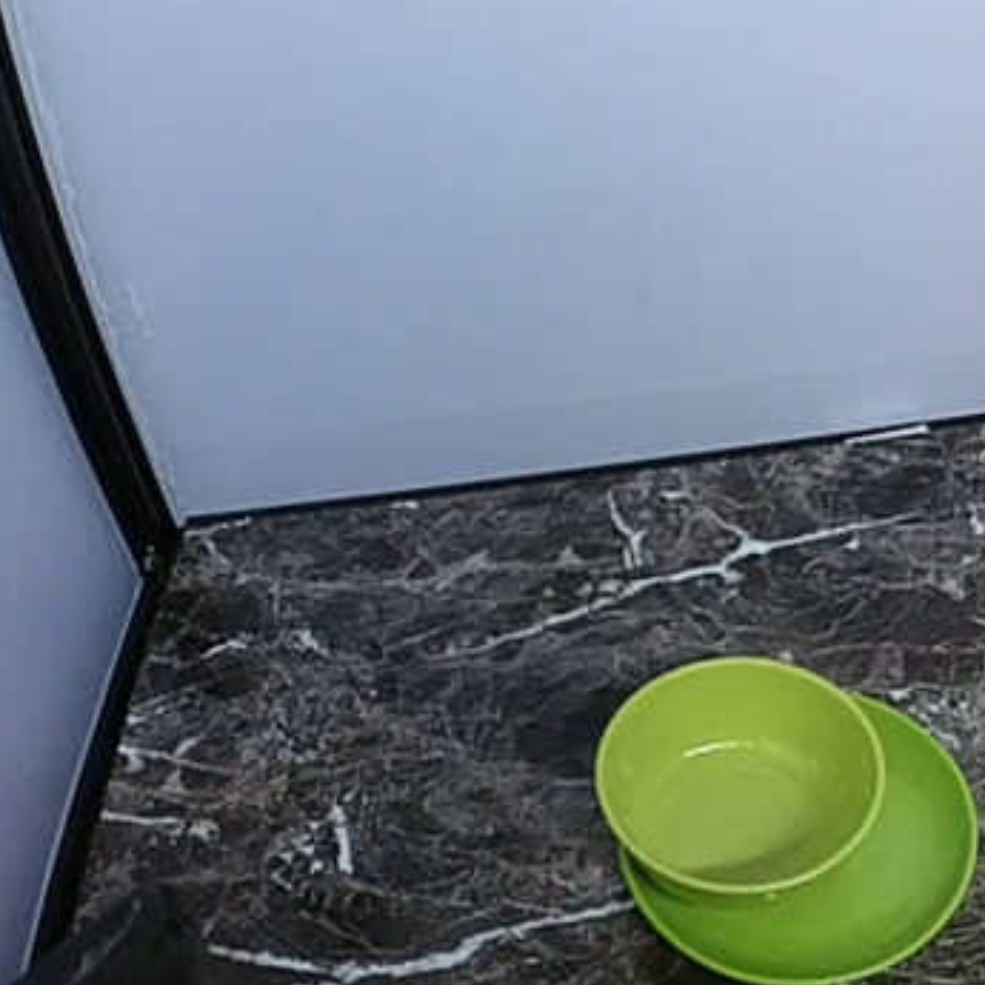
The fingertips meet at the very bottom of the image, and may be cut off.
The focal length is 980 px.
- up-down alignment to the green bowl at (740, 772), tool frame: 22 centimetres down.
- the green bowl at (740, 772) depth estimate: 40 centimetres.
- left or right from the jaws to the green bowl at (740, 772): Right.
